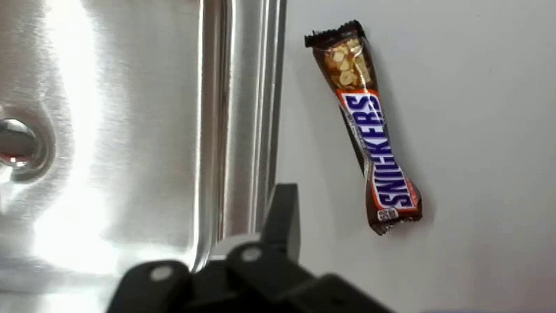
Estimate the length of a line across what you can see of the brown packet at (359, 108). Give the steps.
Physical span ≈ 12.2 cm
Edges: (332, 30), (400, 223)
Span in pixels = √((400 - 332)² + (223 - 30)²) = 205 px
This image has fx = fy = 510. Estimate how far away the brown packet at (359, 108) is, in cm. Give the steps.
Depth = focal length · physical span / span in pixels = 510 · 12.2 / 205 = 30.4 cm
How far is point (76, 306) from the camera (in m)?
0.423
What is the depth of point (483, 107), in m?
0.319
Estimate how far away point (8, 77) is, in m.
0.424
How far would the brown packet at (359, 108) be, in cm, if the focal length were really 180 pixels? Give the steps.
Depth = focal length · physical span / span in pixels = 180 · 12.2 / 205 = 10.7 cm
